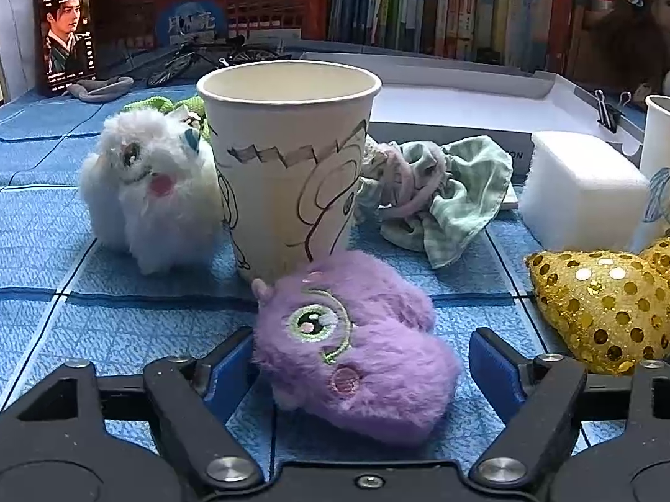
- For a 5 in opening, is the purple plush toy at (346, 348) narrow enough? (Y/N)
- Y.
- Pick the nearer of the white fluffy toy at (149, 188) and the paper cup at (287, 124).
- The paper cup.
